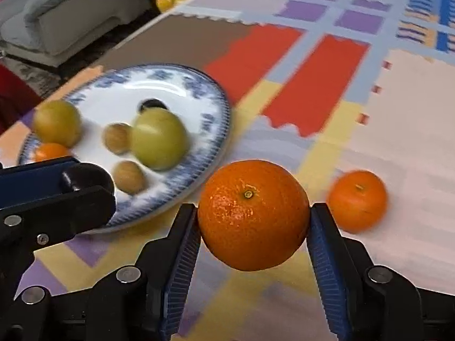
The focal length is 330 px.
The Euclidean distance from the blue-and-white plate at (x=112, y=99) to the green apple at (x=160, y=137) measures 13.5 cm.
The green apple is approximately 4.8 cm in width.
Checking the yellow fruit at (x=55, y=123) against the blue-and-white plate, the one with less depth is the yellow fruit.
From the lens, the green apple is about 24.1 cm away.
